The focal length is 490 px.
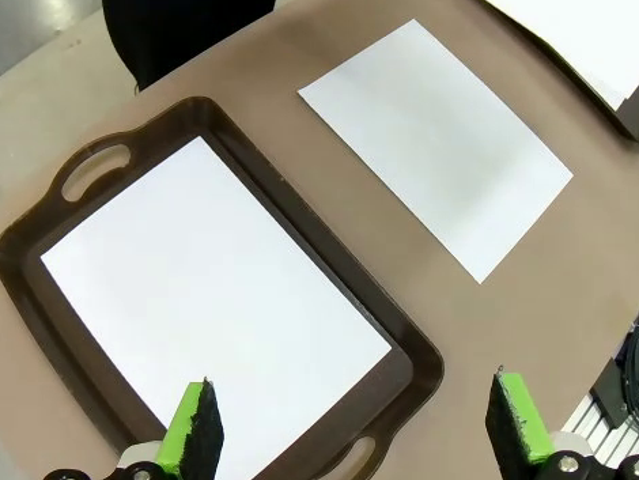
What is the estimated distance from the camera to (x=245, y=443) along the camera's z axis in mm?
425

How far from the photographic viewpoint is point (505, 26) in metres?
0.632

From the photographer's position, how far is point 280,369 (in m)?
0.450

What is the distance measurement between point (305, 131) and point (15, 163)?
1.267 metres

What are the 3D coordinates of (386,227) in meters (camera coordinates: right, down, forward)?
(0.071, -0.013, 0.514)

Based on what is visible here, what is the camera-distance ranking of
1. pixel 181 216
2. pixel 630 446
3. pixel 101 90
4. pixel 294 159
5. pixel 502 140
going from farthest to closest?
1. pixel 101 90
2. pixel 630 446
3. pixel 502 140
4. pixel 294 159
5. pixel 181 216

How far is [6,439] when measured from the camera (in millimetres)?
393

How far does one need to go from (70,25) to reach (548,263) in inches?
68.82

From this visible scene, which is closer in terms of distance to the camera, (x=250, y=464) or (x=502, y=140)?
(x=250, y=464)

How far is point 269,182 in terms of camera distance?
0.493 meters

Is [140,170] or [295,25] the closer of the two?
[140,170]

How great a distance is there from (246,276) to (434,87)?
0.325 m

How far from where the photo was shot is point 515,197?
54.8 cm

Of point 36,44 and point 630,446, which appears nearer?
point 630,446

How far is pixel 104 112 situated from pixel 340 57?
1148 mm

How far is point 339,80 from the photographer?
560mm

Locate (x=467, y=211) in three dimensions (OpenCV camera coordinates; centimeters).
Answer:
(16.5, -3.2, 53.3)

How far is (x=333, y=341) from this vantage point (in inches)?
18.29

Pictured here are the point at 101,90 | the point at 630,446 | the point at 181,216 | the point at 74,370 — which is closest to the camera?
the point at 74,370

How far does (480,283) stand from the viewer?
51.0 centimetres

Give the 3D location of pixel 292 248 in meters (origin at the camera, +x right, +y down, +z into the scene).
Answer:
(-0.026, 0.008, 0.485)

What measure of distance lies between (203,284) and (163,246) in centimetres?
5.5

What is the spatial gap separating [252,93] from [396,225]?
8.64 inches
